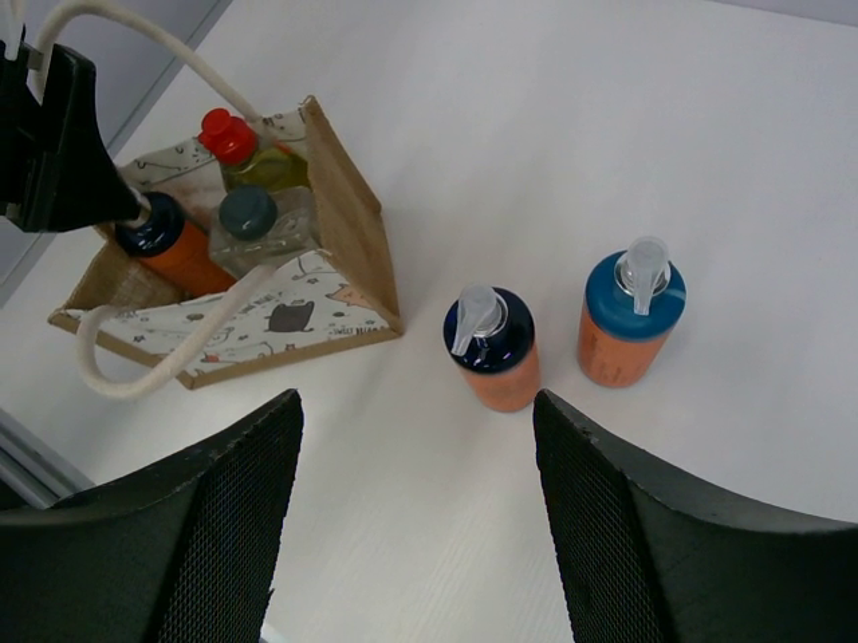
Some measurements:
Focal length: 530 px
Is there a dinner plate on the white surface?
No, there is not.
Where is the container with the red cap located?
The container with the red cap is inside the open bag with the pale rope handles.
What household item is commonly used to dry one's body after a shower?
A towel.
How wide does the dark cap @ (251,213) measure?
3.5 cm.
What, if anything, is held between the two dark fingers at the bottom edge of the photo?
Nothing is held between the two dark fingers at the bottom edge.
